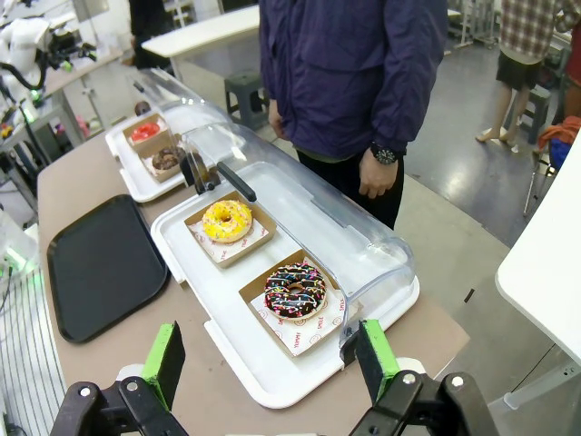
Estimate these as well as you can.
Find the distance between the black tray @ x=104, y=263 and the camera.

614 millimetres.

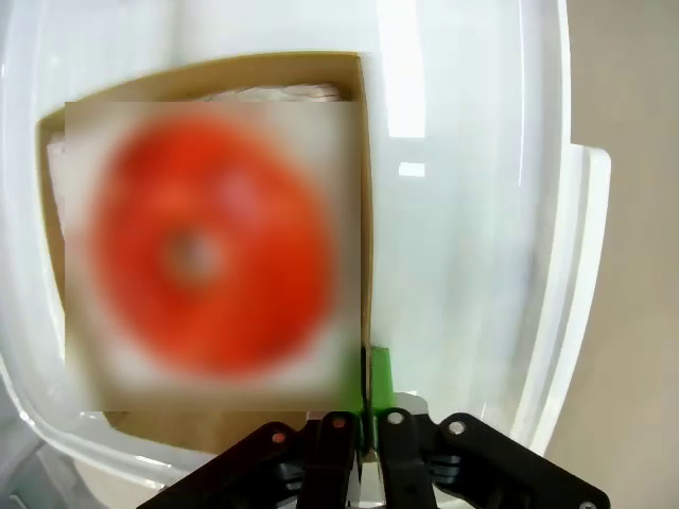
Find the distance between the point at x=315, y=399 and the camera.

134 millimetres.

